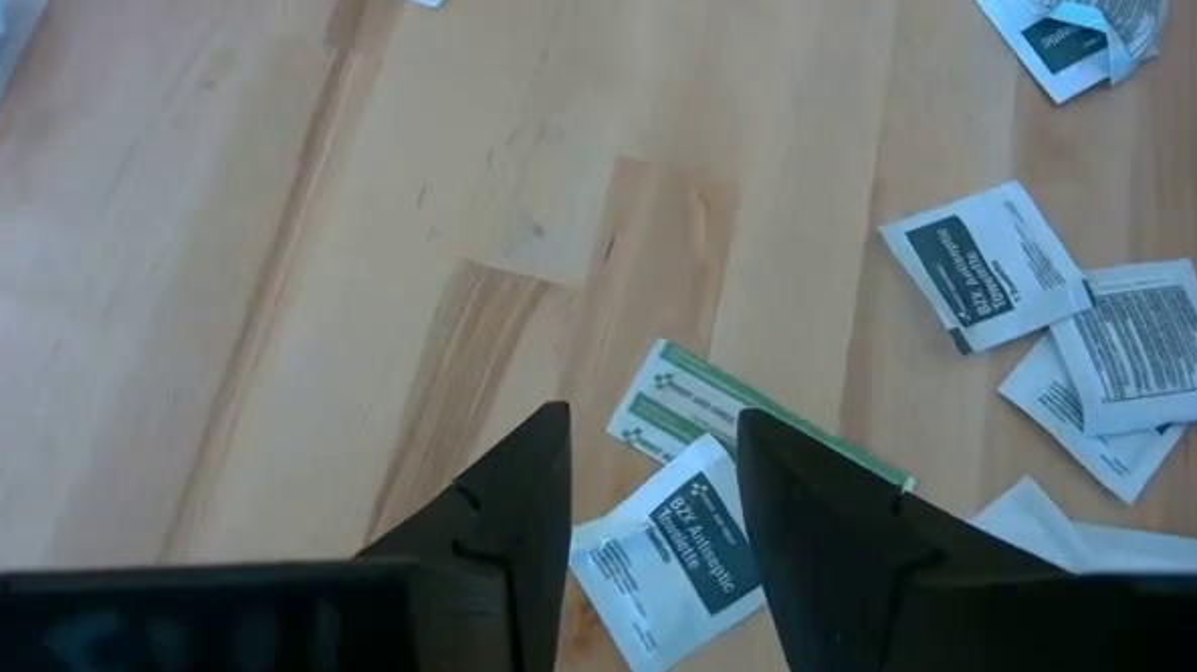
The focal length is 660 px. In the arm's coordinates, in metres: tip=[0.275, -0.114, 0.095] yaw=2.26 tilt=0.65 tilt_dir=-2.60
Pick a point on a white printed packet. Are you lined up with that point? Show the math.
White printed packet: at (663, 564)
Spot straight below the gripper: (604, 471)
Error right in the picture ≈ 0.016 m
Error up in the picture ≈ -0.026 m
Picture right, in the arm's axes = (cos(yaw), sin(yaw)) = (cos(2.26), sin(2.26)) = (-0.636, 0.772)
Picture up, in the arm's axes = (-sin(yaw), cos(yaw)) = (-0.772, -0.636)
Move = error right · picture right + error up · picture up = 0.016 · (-0.636, 0.772) + (-0.026) · (-0.772, -0.636) = (0.010, 0.029) m
New position = tip + move = (0.275, -0.114) + (0.010, 0.029) = (0.285, -0.085) m
Distance to move = √(0.010² + 0.029²) = 0.031 m
Lined up (within 0.02 m)? 0.031 ≥ 0.02, so no
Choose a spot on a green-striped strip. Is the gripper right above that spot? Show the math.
Green-striped strip: at (681, 356)
Spot straight below the gripper: (604, 471)
Error right in the picture ≈ 0.023 m
Error up in the picture ≈ 0.036 m
Picture right, in the arm's axes = (cos(yaw), sin(yaw)) = (cos(2.26), sin(2.26)) = (-0.636, 0.772)
Picture up, in the arm's axes = (-sin(yaw), cos(yaw)) = (-0.772, -0.636)
Move = error right · picture right + error up · picture up = 0.023 · (-0.636, 0.772) + 0.036 · (-0.772, -0.636) = (-0.042, -0.005) m
New position = tip + move = (0.275, -0.114) + (-0.042, -0.005) = (0.233, -0.119) m
Distance to move = √((-0.042)² + (-0.005)²) = 0.042 m
Lined up (within 0.02 m)? 0.042 ≥ 0.02, so no
